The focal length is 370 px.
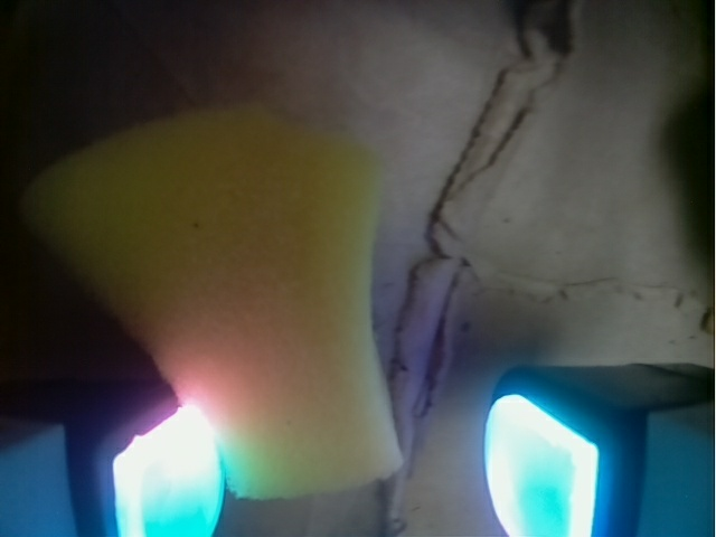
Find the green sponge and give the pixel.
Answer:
(239, 302)

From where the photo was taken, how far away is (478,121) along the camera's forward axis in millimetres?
95

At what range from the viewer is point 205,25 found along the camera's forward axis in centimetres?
8.8

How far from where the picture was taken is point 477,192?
0.097 m

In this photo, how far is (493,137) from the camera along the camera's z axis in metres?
0.095

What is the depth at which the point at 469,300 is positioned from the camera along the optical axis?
9.9cm
